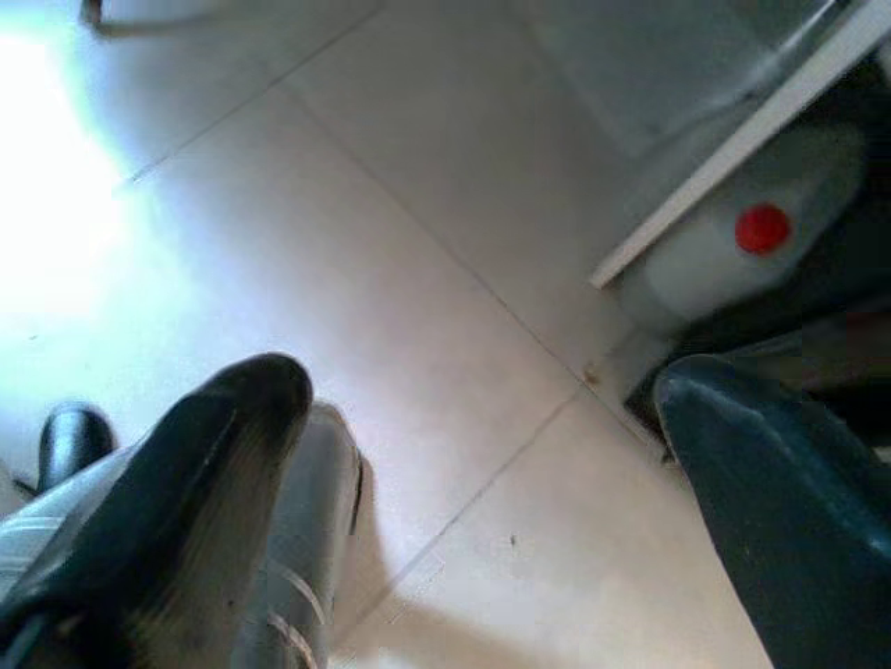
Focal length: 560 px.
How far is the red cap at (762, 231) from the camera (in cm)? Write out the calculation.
Actual size ≈ 4.4 cm
Edge pixels: (747, 208), (774, 249)
Size in pixels = √((774 - 747)² + (249 - 208)²) = 49 px
Depth = focal length · actual size / size in pixels = 560 · 4.4 / 49 = 50.3 cm
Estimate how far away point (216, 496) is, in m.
0.065
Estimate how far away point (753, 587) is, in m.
0.077
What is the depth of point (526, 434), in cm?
69.6
